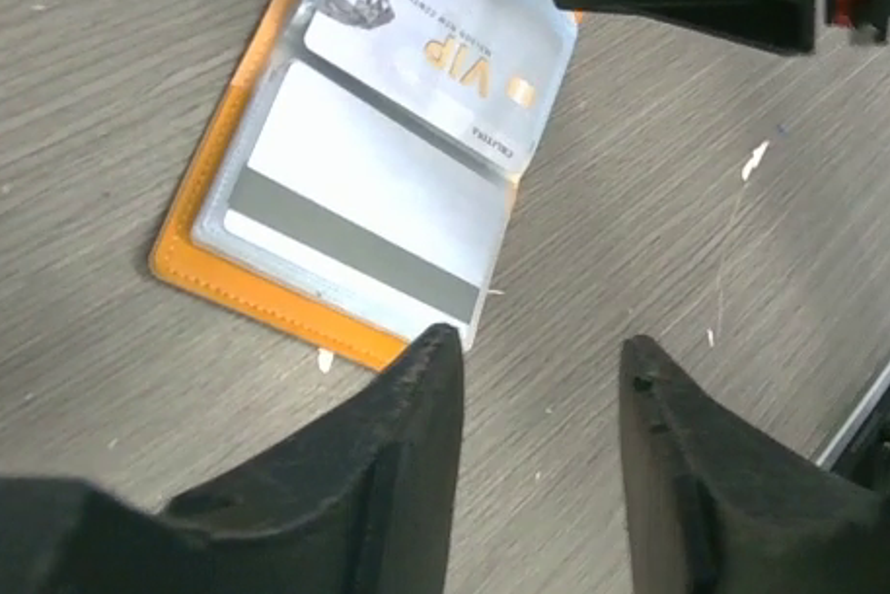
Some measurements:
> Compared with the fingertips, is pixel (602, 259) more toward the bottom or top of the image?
Pixel (602, 259) is nearer the top of the image than the fingertips.
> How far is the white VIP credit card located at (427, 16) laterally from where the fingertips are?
Something like 4cm to the left.
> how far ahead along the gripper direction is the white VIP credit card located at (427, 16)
14cm along the approach axis.
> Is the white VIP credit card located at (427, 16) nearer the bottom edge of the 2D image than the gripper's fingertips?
No.
